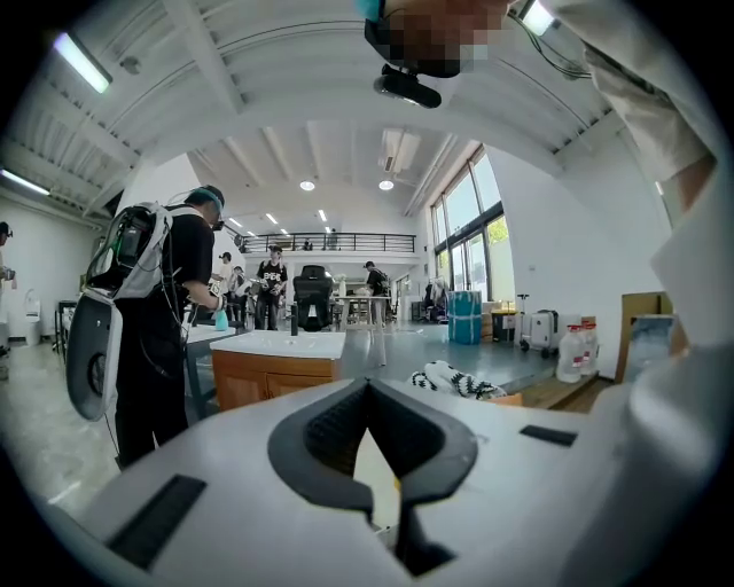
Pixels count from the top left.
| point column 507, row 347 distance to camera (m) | 2.104 |
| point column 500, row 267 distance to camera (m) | 3.161 |
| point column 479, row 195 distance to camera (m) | 3.456 |
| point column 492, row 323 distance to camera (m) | 2.664 |
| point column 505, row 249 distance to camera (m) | 3.002 |
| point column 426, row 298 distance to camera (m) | 5.738 |
